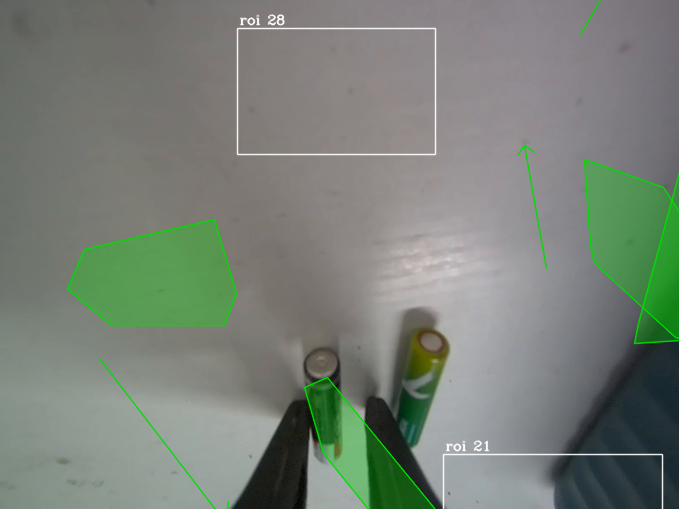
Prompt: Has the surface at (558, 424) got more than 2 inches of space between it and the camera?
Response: Yep.

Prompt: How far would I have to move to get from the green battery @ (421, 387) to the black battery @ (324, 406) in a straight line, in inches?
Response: 1.1 inches.

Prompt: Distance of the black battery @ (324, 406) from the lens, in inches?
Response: 3.1 inches.

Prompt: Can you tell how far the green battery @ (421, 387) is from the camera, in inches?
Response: 3.1 inches.

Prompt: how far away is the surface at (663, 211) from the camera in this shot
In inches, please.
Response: 2.5 inches.

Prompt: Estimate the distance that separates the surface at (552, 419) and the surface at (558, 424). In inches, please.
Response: 0.3 inches.

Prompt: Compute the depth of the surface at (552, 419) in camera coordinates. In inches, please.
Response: 4.4 inches.

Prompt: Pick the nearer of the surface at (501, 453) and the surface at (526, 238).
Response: The surface at (526, 238).

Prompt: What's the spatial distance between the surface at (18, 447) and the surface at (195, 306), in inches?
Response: 3.4 inches.

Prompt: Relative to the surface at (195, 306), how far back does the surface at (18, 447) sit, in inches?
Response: 0.9 inches.

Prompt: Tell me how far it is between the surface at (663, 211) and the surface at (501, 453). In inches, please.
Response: 4.3 inches.

